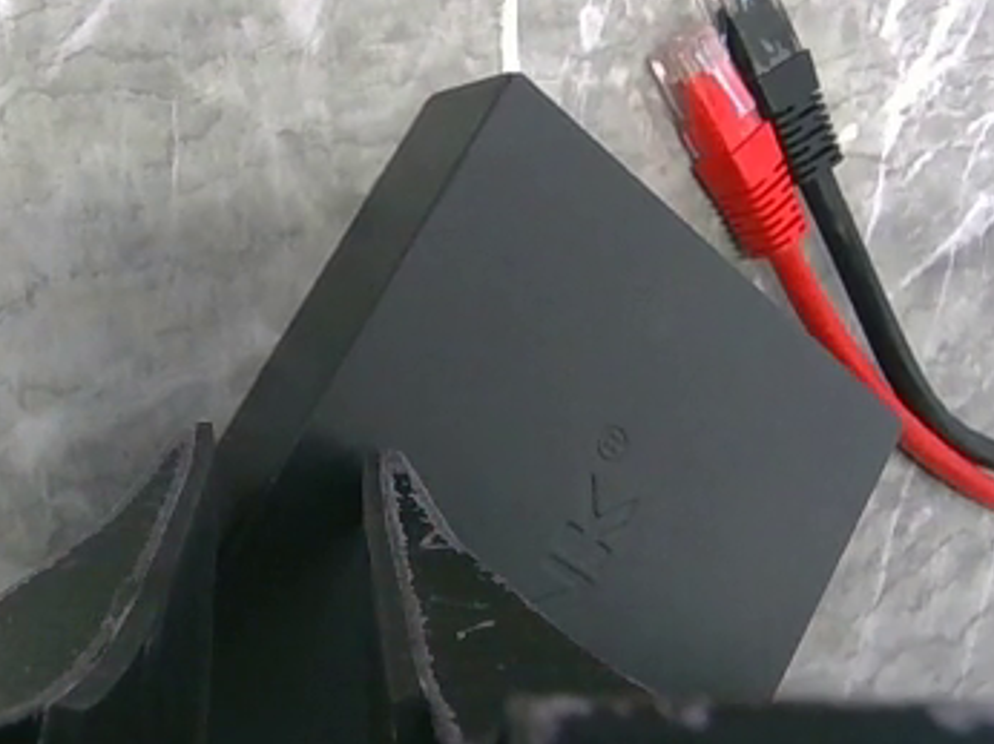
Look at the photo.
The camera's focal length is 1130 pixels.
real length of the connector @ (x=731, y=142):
1.6 in.
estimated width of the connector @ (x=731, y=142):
0.6 in.
